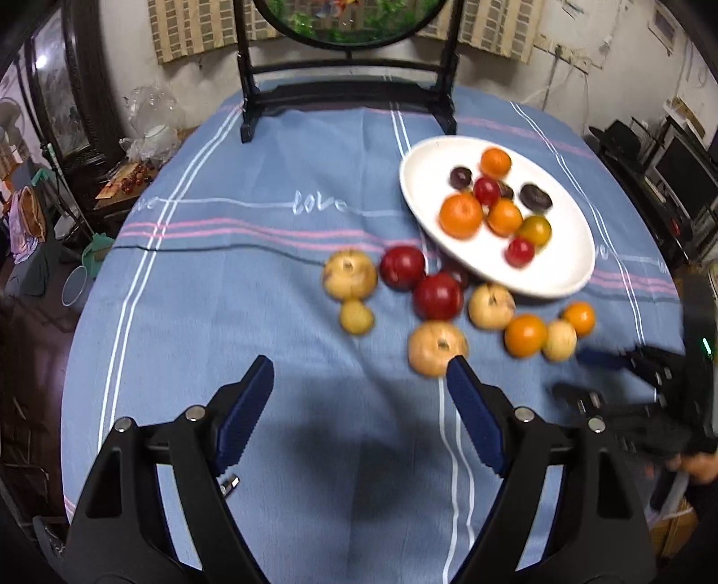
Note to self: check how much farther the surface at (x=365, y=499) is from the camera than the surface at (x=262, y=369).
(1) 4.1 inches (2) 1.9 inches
2
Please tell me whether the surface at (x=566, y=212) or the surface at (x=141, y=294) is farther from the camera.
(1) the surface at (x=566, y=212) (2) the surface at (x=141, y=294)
1
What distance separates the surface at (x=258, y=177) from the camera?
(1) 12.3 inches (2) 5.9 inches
1
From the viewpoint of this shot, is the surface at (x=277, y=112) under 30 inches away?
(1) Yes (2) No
1
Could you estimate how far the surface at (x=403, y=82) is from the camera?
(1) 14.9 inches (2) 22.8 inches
1
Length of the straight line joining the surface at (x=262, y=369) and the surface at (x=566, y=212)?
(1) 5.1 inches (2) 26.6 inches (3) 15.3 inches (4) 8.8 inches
3
